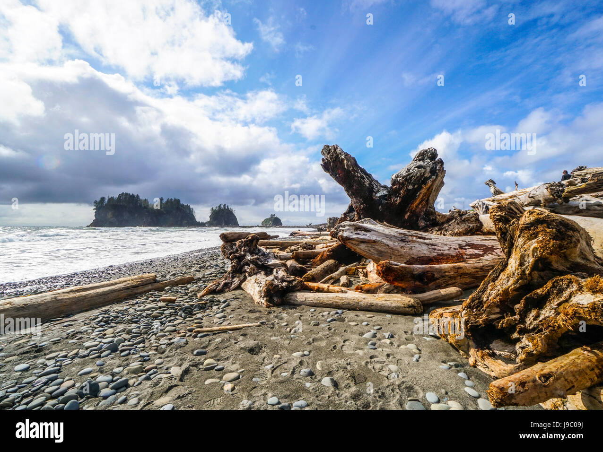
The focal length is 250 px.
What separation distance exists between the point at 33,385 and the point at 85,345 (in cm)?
94

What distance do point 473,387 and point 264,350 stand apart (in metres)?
2.59

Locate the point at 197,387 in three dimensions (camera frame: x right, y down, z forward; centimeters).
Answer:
(-117, 183, 278)

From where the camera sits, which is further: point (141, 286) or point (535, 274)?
point (141, 286)

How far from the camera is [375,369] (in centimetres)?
305

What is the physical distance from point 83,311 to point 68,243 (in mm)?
22676

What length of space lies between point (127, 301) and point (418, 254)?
7194 millimetres

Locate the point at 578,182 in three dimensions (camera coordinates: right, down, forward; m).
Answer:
(10.55, -1.64, 9.51)

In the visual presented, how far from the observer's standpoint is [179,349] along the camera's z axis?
3710mm

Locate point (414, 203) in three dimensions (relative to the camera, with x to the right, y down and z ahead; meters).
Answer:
(4.02, -0.81, 8.86)

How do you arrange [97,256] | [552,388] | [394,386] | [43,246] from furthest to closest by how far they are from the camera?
[43,246] > [97,256] > [394,386] > [552,388]

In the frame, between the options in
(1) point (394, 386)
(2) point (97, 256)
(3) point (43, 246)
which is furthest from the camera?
(3) point (43, 246)

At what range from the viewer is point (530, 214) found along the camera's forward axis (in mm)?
3012

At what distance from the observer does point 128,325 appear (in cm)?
470

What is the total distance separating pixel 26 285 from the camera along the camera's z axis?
955cm

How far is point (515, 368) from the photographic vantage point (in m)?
2.58

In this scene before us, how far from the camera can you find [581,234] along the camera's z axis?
115 inches

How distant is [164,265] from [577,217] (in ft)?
54.2

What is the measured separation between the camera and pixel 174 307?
5.61 meters

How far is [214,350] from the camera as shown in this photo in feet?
11.9

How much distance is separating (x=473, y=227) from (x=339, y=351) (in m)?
6.15

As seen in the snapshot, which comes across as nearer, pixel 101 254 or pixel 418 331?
pixel 418 331
